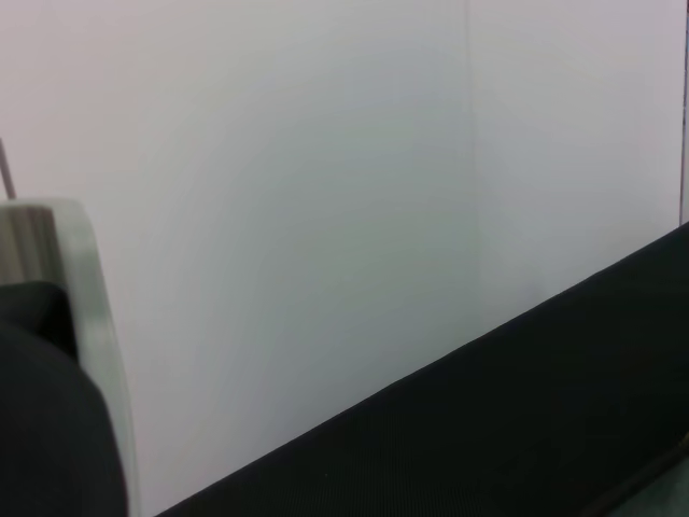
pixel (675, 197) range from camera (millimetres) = 686
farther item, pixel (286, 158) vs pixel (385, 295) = pixel (385, 295)
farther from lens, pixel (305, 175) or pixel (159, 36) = pixel (305, 175)
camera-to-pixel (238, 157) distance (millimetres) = 358
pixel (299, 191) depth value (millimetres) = 389
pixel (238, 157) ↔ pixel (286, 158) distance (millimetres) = 32
